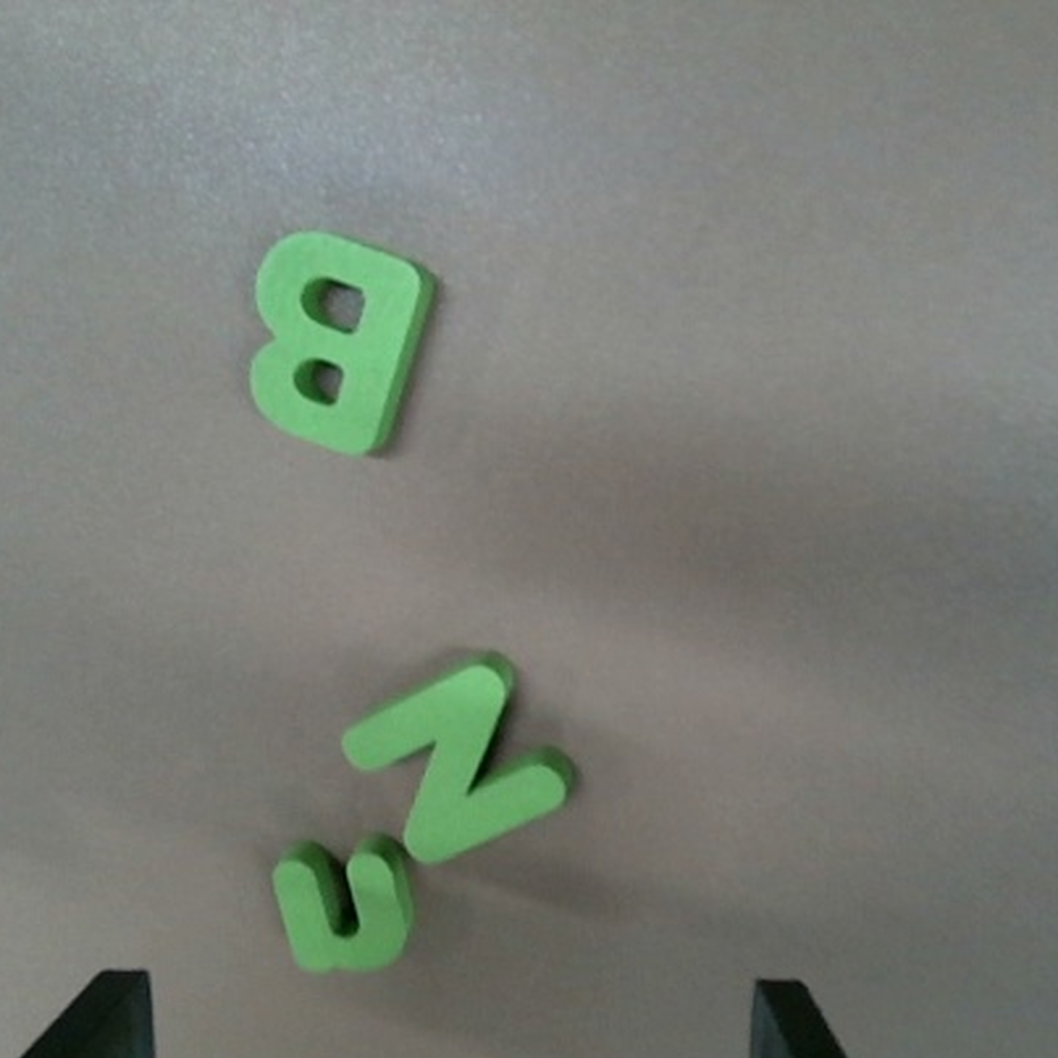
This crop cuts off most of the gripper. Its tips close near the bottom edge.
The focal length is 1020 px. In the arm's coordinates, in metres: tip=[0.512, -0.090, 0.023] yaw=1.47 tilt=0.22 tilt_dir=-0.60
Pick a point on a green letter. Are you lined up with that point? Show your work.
Green letter: pixel (366, 355)
Going straight down, the gripper lands at: (482, 917)
Error right in the picture ≈ -0.014 m
Error up in the picture ≈ 0.104 m
Picture right, in the arm's axes = (cos(yaw), sin(yaw)) = (cos(1.47), sin(1.47)) = (0.101, 0.995)
Picture up, in the arm's axes = (-sin(yaw), cos(yaw)) = (-0.995, 0.101)
Move = error right × picture right + error up × picture up = -0.014 × (0.101, 0.995) + 0.104 × (-0.995, 0.101) = (-0.105, -0.003) m
New position = tip + move = (0.512, -0.090) + (-0.105, -0.003) = (0.407, -0.093) m
Distance to move = √((-0.105)² + (-0.003)²) = 0.105 m
Lined up (within 0.02 m)? 0.105 ≥ 0.02, so no
